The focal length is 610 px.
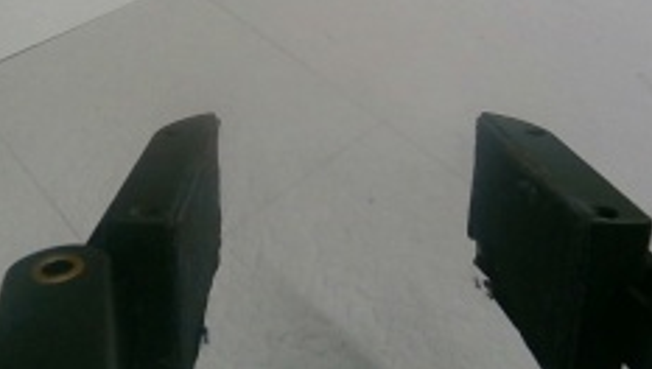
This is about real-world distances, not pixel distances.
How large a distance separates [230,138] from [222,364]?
0.07m

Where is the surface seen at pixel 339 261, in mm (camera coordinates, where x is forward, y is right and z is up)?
(157, 3, -19)

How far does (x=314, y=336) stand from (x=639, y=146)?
119 millimetres

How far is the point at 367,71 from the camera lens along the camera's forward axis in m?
0.20

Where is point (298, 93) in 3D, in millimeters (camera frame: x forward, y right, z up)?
(194, -9, 29)

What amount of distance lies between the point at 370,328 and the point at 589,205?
0.08 m

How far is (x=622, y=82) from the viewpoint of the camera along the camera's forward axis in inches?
8.31

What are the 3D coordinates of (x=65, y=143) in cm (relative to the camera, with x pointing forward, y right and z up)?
(17.3, -7.6, 1.2)

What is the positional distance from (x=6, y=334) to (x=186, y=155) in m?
0.04

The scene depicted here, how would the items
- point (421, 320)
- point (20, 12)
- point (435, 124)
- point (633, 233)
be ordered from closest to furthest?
point (633, 233)
point (421, 320)
point (435, 124)
point (20, 12)

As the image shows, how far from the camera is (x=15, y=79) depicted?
188mm

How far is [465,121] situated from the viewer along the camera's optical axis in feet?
0.63

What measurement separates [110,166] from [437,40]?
122mm

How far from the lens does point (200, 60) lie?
0.660 ft

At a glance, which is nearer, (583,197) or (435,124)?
(583,197)

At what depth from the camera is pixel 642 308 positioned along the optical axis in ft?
0.24

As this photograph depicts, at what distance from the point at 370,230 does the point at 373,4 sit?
106 millimetres

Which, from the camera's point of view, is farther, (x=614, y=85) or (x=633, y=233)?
(x=614, y=85)

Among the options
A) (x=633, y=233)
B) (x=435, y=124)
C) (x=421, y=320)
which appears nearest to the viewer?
(x=633, y=233)

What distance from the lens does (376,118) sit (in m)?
0.19

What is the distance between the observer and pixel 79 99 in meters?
0.18

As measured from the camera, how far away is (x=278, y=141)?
0.18 meters

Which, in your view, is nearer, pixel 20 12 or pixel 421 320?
pixel 421 320
